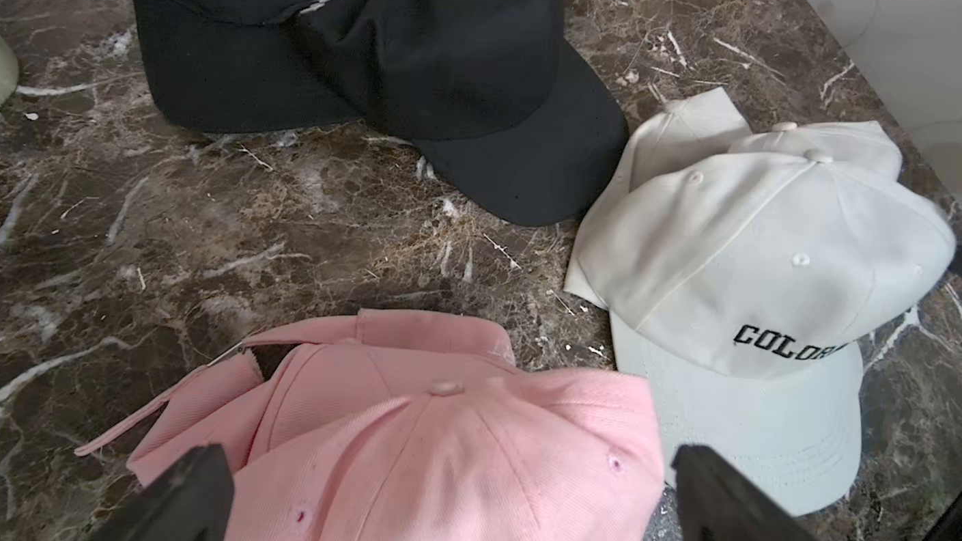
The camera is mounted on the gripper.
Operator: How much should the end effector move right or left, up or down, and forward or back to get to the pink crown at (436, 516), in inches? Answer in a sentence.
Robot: Expressed in the hand's own frame, the displacement to the pink crown at (436, 516) is 0.2in to the left, 2.3in down and 1.0in forward.
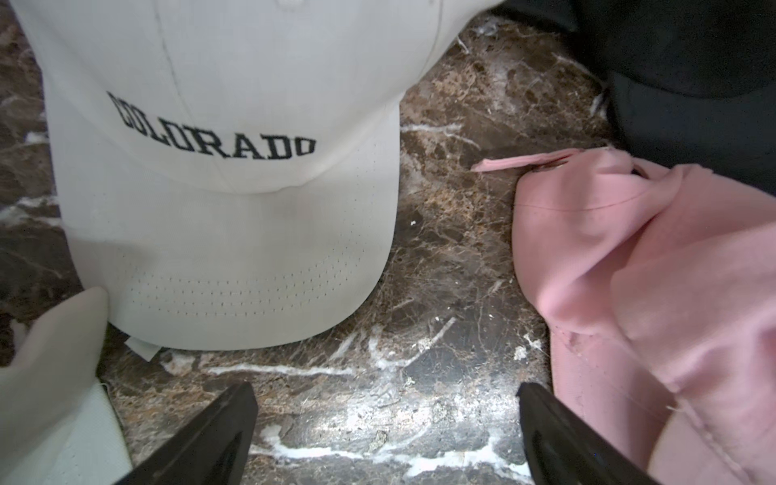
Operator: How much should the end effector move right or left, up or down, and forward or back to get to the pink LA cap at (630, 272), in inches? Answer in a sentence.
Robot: Expressed in the hand's own frame, the displacement to the pink LA cap at (630, 272) is 4.4in to the right, 0.8in up and 1.6in forward.
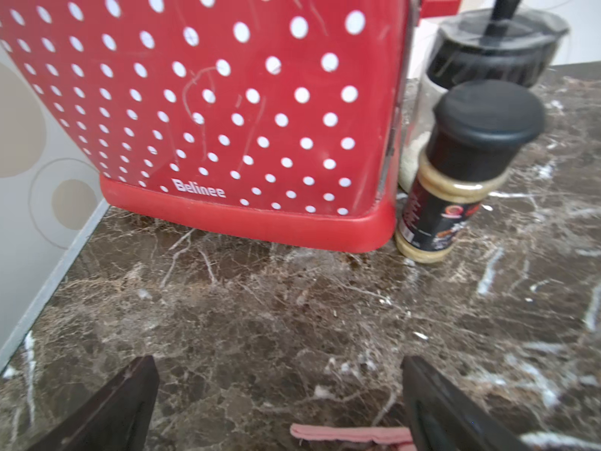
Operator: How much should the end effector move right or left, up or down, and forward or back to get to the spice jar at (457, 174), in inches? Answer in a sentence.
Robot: Expressed in the hand's own frame, the displacement to the spice jar at (457, 174) is 3.4in to the right, 2.1in up and 2.1in forward.
